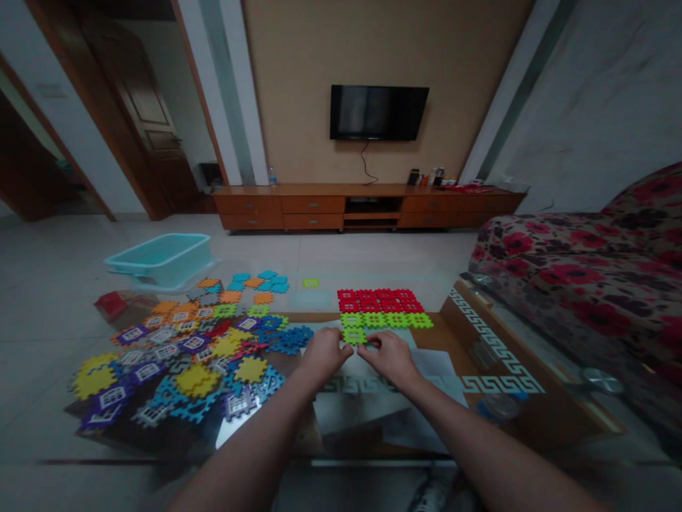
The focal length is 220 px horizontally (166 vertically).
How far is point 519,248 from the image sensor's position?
3.349 feet

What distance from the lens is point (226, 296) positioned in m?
0.61

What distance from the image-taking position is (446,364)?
2.509ft

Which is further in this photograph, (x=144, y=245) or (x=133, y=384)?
(x=144, y=245)

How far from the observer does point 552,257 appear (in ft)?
3.13

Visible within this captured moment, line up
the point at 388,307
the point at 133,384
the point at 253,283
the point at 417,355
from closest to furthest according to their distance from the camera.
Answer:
the point at 133,384 → the point at 388,307 → the point at 253,283 → the point at 417,355

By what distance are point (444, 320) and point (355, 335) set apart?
62.5 cm

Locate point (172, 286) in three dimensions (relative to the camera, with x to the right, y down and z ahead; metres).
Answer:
(-0.513, 0.122, 0.637)

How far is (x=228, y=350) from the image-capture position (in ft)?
1.48

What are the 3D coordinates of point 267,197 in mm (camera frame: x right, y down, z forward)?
(-589, -617, 1720)

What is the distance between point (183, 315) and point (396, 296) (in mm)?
574

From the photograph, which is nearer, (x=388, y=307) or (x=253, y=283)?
(x=388, y=307)

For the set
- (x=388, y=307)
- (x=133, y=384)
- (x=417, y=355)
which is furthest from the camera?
(x=417, y=355)

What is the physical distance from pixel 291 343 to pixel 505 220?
119.0 cm

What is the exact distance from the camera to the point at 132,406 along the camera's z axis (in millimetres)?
373

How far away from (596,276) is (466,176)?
70.36 inches

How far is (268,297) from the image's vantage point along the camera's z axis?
2.042 ft

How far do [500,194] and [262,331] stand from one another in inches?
88.82

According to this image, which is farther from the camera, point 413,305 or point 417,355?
point 417,355

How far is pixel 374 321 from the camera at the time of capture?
1.791 ft

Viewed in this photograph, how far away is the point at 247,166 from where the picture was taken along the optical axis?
1.84 m

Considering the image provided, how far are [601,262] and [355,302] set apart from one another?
103.2cm

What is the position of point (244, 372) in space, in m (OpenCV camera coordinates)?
(-0.184, 0.291, 0.407)
